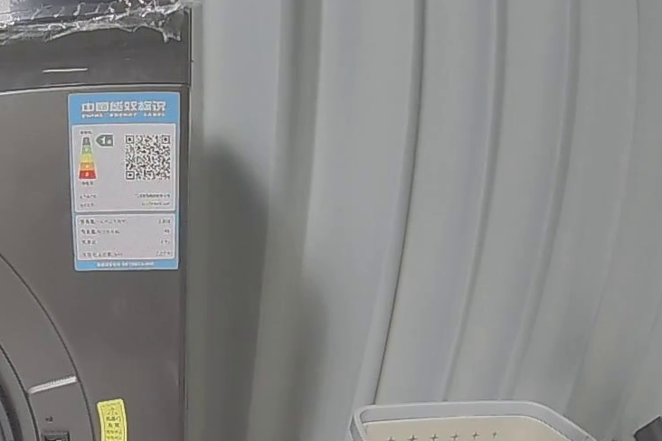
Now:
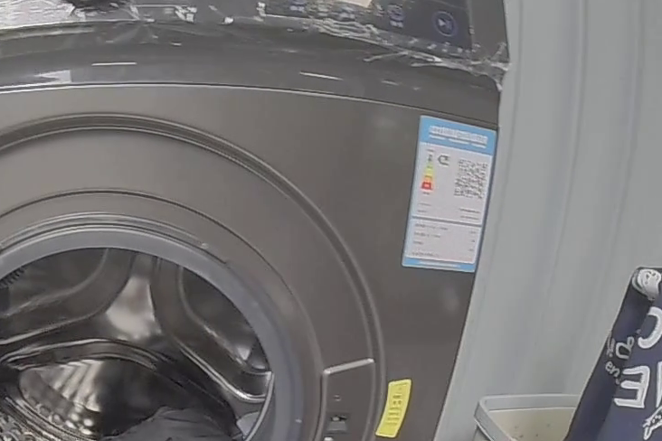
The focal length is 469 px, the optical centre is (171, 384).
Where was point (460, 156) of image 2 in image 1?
[128, 132]
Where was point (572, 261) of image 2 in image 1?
[504, 251]
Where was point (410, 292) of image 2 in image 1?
[88, 299]
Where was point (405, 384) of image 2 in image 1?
[117, 404]
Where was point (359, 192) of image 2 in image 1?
[9, 195]
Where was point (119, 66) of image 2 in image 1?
out of view
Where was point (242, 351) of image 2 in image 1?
hidden
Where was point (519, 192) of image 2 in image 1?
[432, 176]
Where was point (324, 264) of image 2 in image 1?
out of view
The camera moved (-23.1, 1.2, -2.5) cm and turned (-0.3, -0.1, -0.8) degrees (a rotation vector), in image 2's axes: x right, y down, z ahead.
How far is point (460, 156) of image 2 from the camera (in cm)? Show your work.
Same point in image 1: (128, 132)
Lens distortion: too large to triangulate
Estimated depth ≈ 28.5 cm
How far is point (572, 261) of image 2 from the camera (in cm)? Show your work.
Same point in image 1: (504, 251)
Lens distortion: too large to triangulate
Estimated depth ≈ 87.1 cm
